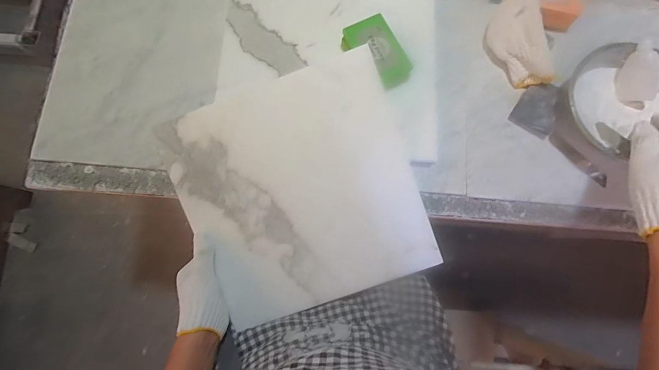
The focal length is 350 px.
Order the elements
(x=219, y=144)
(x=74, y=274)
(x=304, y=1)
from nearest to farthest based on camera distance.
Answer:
(x=219, y=144) → (x=304, y=1) → (x=74, y=274)

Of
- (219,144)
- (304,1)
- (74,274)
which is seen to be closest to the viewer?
(219,144)

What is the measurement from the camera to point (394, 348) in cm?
42.1

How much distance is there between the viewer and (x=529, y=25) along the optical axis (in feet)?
1.529

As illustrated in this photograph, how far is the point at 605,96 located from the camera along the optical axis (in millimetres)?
480

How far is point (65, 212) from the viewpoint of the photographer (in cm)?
125.5

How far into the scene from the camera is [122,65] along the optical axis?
50.4 centimetres

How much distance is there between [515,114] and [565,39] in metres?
0.153

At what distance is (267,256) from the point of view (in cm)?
47.3

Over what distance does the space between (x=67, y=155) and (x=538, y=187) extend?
65.8 centimetres

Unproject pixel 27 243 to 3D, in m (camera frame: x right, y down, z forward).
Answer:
(-1.041, 0.202, 1.201)

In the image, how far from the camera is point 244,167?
45.7 centimetres

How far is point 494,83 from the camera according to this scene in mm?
500

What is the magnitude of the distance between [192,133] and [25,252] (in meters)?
1.181

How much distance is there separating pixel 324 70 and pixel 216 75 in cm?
16.2

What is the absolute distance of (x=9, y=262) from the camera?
1169 mm

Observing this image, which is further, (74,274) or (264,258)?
(74,274)

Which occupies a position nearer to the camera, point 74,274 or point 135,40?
point 135,40

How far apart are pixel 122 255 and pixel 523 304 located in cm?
136.0

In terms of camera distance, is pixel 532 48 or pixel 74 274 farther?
pixel 74 274

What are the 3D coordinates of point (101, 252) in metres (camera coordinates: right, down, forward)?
(-0.792, 0.233, 1.209)

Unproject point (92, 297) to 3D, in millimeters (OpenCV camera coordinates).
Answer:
(-815, 389, 1199)

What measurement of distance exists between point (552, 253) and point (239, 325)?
1.008 m
